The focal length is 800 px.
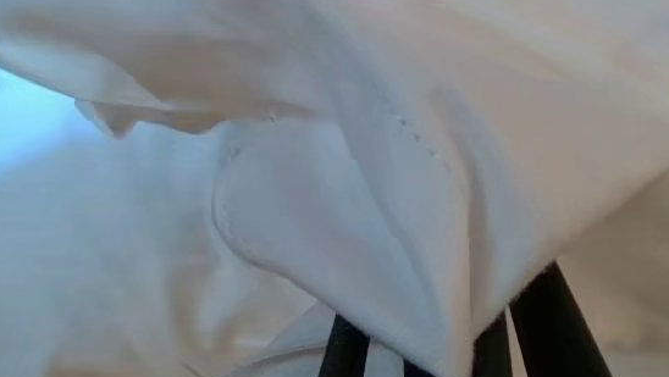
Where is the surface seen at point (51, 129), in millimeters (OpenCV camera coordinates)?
(-144, -30, 418)

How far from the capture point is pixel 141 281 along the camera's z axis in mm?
392

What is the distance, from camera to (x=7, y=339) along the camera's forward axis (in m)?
0.40

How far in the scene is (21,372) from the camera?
39.6 centimetres

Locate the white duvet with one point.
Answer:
[442,75]

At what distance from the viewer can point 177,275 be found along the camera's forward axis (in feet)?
1.28

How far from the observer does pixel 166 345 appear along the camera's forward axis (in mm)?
392

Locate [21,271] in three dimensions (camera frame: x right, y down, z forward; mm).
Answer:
(-155, 42, 403)

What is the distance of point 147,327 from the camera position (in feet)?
1.28

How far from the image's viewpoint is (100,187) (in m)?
0.41

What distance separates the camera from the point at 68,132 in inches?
16.33
